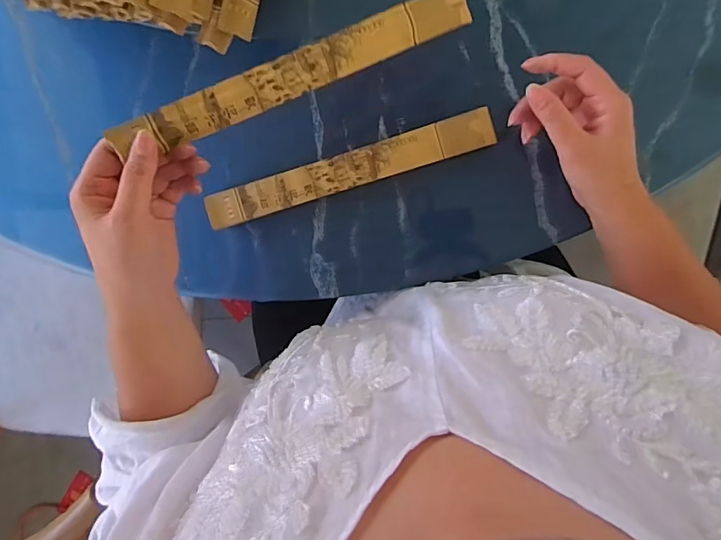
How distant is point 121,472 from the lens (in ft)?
1.311

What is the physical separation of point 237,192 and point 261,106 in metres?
0.126

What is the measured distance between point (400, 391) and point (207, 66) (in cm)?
35.8

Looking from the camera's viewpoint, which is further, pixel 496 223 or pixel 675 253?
pixel 496 223

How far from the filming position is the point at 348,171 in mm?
421

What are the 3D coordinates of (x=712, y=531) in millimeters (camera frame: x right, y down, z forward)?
(139, 103, 186)

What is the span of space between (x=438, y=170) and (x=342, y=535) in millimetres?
716

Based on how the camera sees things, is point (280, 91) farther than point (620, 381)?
Yes

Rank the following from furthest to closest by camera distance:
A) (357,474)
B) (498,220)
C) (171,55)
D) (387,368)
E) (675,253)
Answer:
1. (498,220)
2. (171,55)
3. (675,253)
4. (387,368)
5. (357,474)

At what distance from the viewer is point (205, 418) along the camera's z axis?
1.329 feet

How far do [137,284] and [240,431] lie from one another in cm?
12.4

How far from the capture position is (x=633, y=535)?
186 mm

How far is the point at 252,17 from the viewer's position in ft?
1.310

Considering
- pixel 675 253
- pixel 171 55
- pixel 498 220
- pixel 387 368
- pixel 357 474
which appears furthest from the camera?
pixel 498 220

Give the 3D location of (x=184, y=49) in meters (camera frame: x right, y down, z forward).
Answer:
(-0.166, -0.207, 0.445)

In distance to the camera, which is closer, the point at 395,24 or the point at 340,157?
the point at 395,24

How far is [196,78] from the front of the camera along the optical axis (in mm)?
464

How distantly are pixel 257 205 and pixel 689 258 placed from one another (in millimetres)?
369

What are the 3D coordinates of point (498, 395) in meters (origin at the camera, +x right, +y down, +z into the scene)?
(0.076, 0.069, 0.262)

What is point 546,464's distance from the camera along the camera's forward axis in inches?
8.68

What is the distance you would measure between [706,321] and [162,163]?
432mm

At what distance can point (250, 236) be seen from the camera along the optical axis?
18.19 inches

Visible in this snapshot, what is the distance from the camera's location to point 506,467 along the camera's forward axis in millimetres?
226
